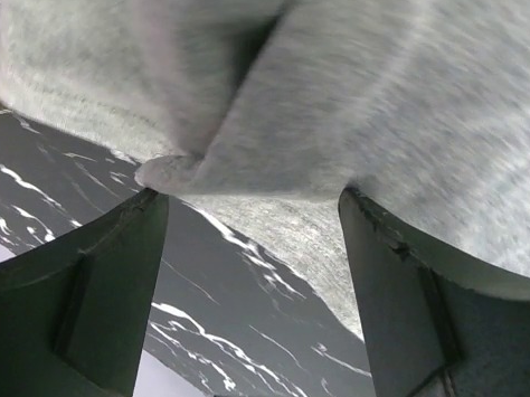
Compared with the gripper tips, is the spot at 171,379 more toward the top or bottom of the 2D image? bottom
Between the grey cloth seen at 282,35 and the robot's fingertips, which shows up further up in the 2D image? the grey cloth seen at 282,35
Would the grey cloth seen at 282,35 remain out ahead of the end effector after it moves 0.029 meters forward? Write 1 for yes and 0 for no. 0
